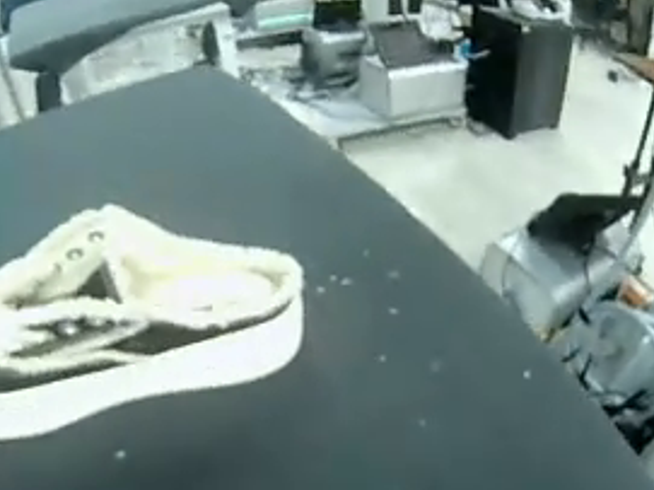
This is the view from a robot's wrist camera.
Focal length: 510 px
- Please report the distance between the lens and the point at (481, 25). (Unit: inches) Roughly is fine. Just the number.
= 81
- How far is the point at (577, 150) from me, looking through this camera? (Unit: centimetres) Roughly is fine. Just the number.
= 219
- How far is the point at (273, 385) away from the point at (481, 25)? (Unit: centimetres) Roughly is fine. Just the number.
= 218
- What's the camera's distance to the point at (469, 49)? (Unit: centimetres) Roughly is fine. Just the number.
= 216
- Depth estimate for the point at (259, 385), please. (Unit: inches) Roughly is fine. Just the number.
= 12
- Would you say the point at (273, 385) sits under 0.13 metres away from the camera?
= No.
